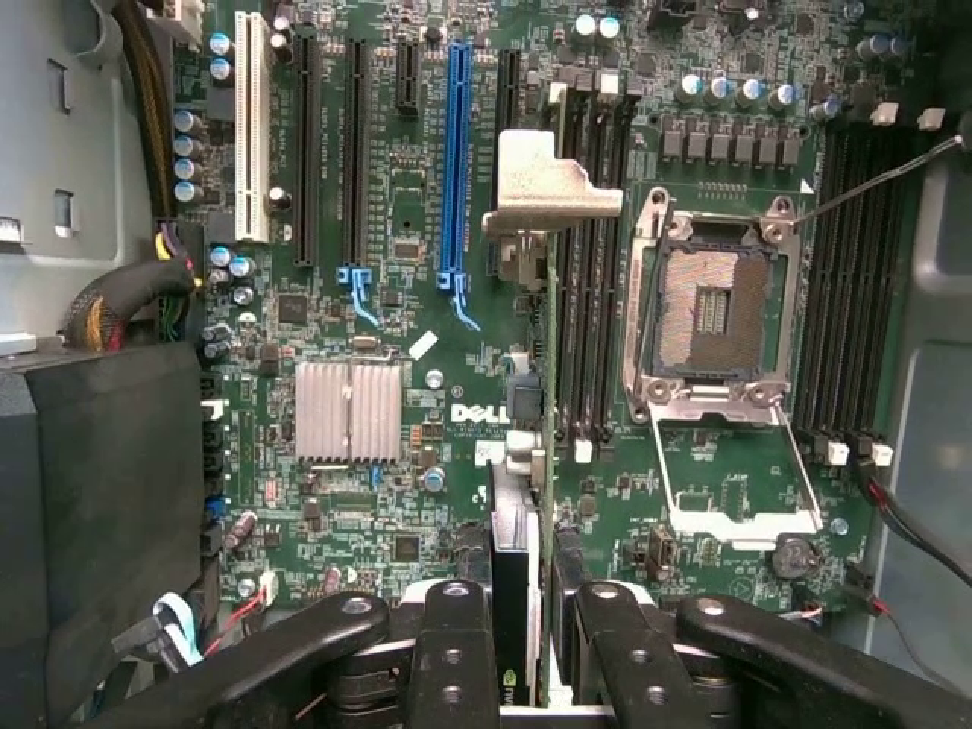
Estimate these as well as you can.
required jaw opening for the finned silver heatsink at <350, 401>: 4.4 cm
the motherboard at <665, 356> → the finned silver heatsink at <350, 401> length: 14.0 cm
